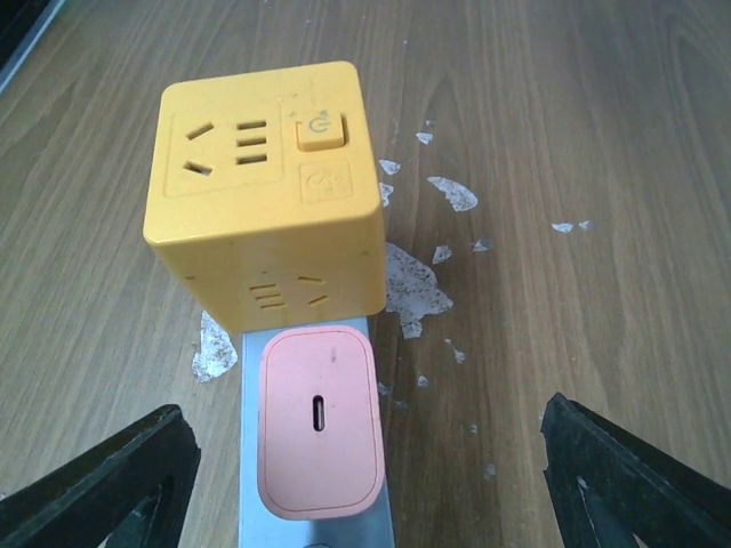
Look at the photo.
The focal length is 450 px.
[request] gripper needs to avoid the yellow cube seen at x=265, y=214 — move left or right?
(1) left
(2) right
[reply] (2) right
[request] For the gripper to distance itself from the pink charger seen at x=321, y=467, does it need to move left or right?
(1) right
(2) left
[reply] (1) right
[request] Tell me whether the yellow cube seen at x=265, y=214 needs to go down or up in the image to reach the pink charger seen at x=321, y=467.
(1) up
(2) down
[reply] (2) down
